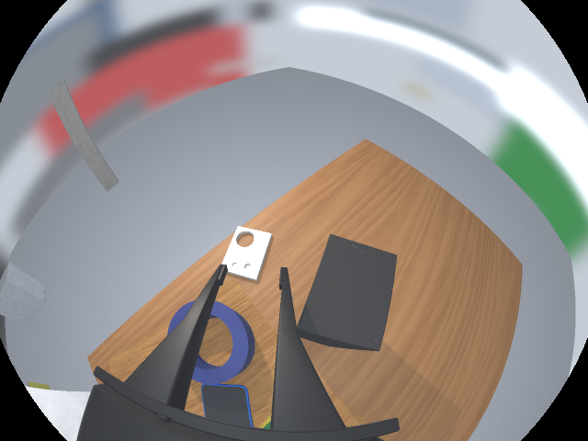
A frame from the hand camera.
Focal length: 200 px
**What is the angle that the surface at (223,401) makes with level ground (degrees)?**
about 0°

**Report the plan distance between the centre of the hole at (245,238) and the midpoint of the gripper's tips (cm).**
about 13.0 centimeters

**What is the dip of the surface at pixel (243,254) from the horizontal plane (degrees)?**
about 0°

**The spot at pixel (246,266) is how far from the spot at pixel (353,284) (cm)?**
about 22.0 centimeters

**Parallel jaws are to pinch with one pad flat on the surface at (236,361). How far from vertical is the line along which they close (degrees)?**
about 0°

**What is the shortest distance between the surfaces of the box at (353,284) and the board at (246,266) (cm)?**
about 8.2 centimeters

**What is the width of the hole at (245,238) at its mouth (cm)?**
about 3.2 centimeters

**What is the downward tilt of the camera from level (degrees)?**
about 55°

